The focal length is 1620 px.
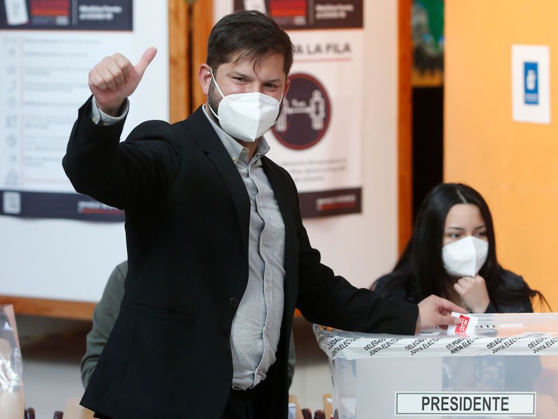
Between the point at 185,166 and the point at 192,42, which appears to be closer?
the point at 185,166

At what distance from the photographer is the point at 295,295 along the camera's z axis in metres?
3.61

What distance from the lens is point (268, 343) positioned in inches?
137

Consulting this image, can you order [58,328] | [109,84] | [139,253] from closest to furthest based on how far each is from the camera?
1. [109,84]
2. [139,253]
3. [58,328]

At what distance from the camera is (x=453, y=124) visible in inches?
352

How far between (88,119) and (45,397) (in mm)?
5670

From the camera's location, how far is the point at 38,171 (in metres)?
8.30

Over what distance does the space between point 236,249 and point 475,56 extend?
5475 mm

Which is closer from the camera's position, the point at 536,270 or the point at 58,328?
the point at 536,270

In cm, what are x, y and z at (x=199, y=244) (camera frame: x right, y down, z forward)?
(-16, 7, 325)

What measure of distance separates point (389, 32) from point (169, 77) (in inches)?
53.7

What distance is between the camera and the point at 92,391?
323cm

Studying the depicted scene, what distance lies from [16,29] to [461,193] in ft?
11.3

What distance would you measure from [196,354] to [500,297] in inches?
96.8

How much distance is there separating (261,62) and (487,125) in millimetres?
5201

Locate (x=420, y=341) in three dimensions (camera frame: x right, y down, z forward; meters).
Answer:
(0.32, 0.30, 3.64)

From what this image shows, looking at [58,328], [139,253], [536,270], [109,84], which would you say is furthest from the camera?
[58,328]

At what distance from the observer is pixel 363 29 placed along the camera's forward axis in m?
8.55

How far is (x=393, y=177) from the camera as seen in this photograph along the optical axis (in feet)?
29.2

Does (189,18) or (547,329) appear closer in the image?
(547,329)

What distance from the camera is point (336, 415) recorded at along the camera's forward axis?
3.77m

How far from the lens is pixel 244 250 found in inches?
131

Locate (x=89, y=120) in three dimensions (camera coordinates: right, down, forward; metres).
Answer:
(-0.32, -0.15, 2.77)
